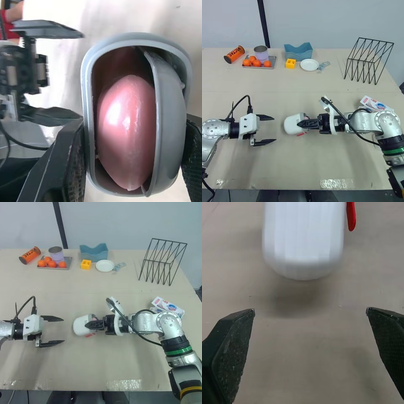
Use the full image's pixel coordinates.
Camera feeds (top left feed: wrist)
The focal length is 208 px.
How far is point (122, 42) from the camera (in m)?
0.071
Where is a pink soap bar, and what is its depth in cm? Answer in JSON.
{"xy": [126, 128], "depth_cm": 6.6}
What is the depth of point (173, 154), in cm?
7.1
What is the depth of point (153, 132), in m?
0.068
